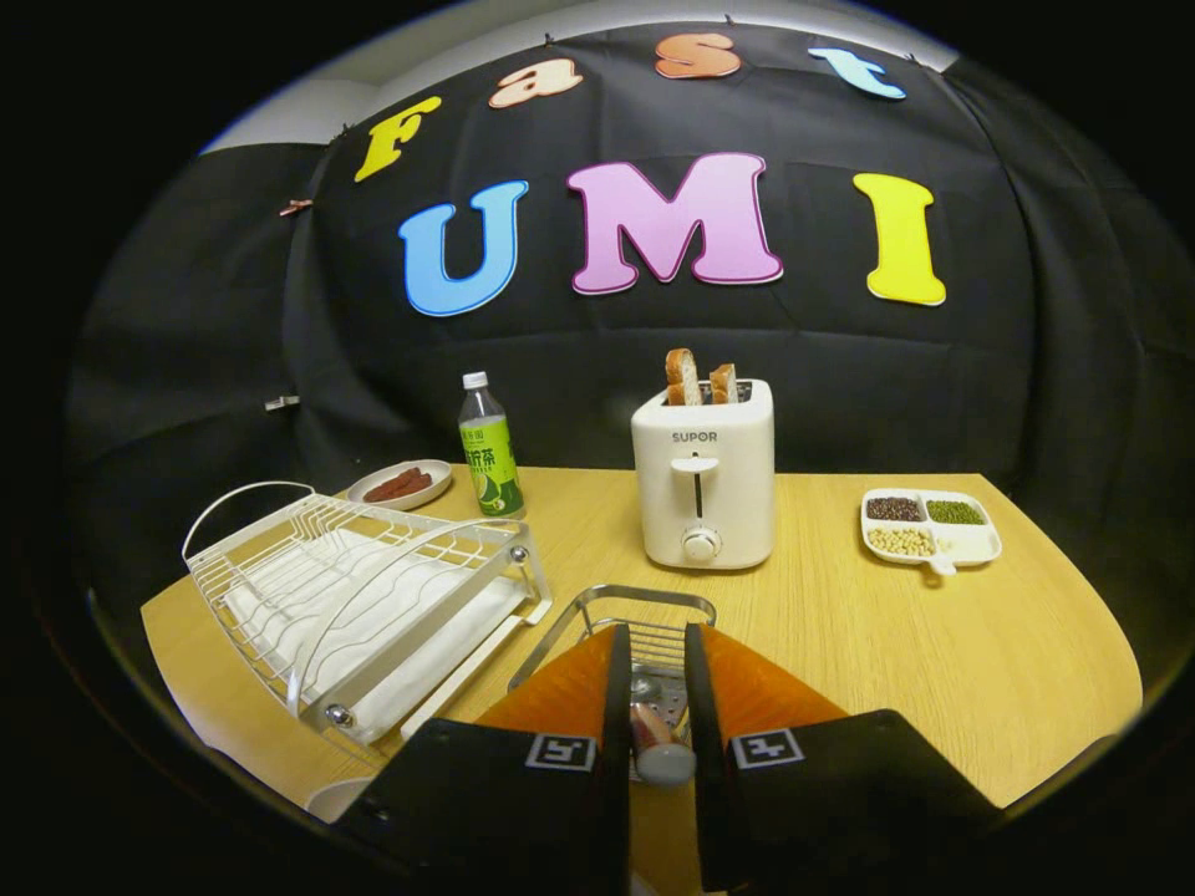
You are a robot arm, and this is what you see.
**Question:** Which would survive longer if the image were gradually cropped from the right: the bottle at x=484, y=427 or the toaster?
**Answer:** The bottle.

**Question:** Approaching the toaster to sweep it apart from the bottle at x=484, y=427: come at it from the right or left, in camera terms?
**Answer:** Left.

